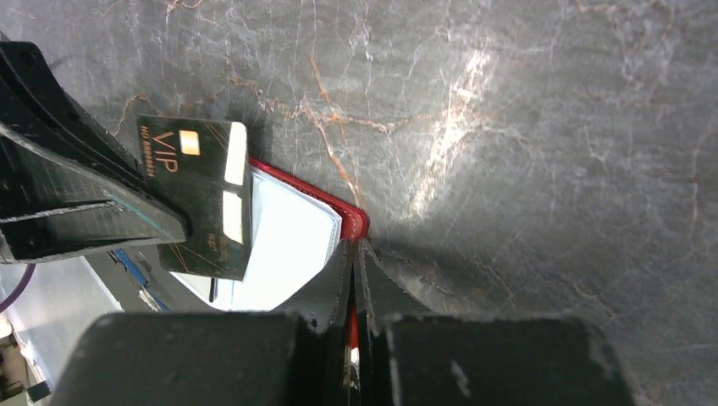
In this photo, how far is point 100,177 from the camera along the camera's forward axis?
171 millimetres

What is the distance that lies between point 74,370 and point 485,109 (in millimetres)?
113

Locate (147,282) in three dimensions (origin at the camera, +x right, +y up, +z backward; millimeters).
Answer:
(-165, -62, -286)

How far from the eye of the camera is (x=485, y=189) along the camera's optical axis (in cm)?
11.8

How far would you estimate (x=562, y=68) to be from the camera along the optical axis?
0.326 feet

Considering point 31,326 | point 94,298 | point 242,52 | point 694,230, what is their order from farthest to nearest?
point 31,326
point 94,298
point 242,52
point 694,230

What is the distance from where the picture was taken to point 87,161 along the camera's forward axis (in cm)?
17.2

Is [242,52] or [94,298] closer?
[242,52]

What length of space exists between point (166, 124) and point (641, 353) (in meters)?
0.197

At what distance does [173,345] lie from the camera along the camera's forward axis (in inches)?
1.26

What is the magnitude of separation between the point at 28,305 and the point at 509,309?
744 mm

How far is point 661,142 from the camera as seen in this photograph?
0.090 meters

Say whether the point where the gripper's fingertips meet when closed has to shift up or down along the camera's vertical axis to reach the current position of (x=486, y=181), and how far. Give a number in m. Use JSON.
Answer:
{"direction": "up", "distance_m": 0.025}

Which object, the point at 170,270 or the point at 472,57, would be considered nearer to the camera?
the point at 472,57

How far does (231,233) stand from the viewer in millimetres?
187

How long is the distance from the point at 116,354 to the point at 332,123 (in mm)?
128

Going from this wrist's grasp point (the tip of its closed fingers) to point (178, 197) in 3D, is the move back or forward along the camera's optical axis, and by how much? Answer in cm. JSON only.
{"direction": "forward", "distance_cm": 3.3}

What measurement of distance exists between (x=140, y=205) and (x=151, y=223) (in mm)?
11

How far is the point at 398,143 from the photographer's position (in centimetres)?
13.4

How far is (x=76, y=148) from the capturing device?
6.83 inches

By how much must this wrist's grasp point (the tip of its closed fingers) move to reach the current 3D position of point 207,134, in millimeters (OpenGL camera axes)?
(-68, 49, -18)

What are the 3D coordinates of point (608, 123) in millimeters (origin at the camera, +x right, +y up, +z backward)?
(66, 22, -96)

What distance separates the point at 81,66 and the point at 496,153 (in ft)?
1.087

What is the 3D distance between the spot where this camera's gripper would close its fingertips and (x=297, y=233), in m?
0.032

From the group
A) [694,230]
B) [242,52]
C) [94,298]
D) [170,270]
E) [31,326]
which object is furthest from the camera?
[31,326]

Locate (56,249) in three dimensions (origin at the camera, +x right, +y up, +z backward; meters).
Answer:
(-0.150, -0.023, -0.181)

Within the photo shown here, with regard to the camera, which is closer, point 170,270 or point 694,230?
point 694,230
